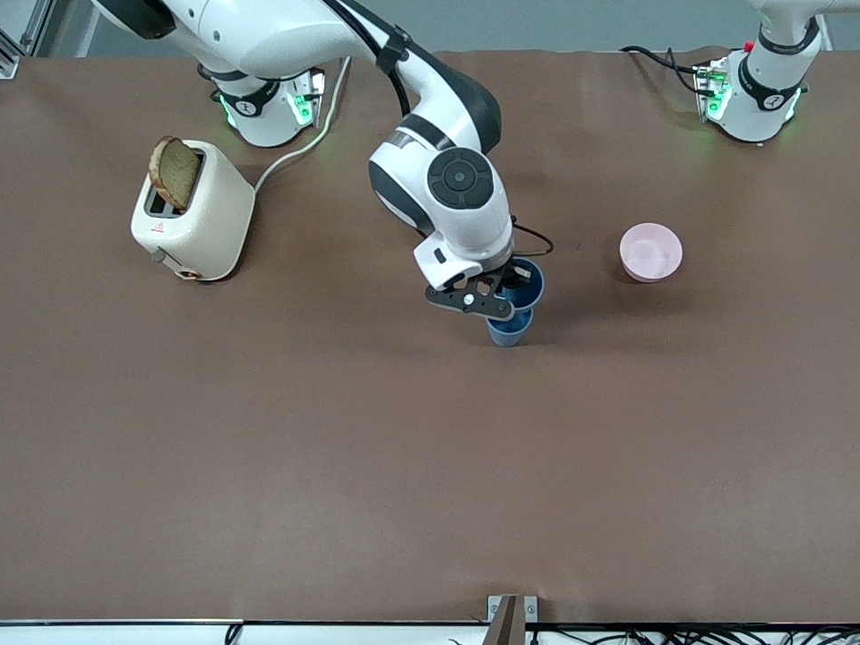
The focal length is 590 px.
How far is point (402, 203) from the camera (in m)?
0.665
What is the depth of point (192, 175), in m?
1.077
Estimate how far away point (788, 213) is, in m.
1.216
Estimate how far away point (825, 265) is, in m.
1.176
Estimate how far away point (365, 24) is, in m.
0.652
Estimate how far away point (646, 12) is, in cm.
249.7
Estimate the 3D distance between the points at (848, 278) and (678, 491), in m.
0.552
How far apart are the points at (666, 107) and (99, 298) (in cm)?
125.8
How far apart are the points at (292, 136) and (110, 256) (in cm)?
44.7
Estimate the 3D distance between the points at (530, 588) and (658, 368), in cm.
44.7
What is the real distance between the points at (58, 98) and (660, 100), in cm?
137.7
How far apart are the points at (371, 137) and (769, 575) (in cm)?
115.5
